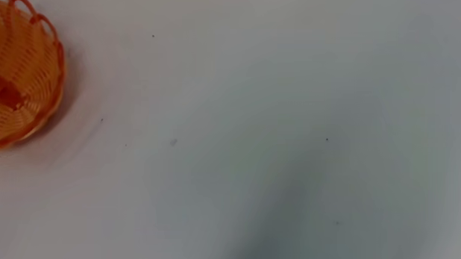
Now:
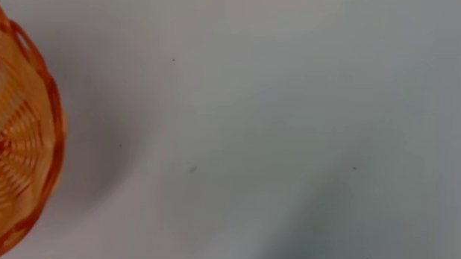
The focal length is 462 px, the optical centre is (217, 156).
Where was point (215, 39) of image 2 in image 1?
[194, 16]
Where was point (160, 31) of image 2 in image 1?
[139, 8]
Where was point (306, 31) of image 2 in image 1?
[283, 9]
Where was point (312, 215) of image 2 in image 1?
[288, 186]
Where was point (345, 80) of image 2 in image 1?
[319, 57]
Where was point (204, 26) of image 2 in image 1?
[183, 3]
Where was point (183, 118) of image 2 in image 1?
[164, 93]
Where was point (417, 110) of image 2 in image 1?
[387, 85]
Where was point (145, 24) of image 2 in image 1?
[124, 0]
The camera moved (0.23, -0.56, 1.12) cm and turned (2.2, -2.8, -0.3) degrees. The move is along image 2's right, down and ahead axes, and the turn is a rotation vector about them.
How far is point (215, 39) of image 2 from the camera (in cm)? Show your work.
In image 1: (194, 16)
Lens distortion: small
Without the rotation = (194, 16) rotated by (-2.2, 2.8, 0.3) degrees = (217, 35)
Parallax in y = 35 − 39 = -4 px, too small to triangulate
Depth by eye ≈ 32.7 cm
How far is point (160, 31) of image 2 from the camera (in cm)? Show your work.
In image 1: (139, 8)
Lens distortion: small
Without the rotation = (139, 8) rotated by (-2.2, 2.8, 0.3) degrees = (164, 28)
Parallax in x = 164 − 160 = 4 px, too small to triangulate
Depth by eye ≈ 33.2 cm
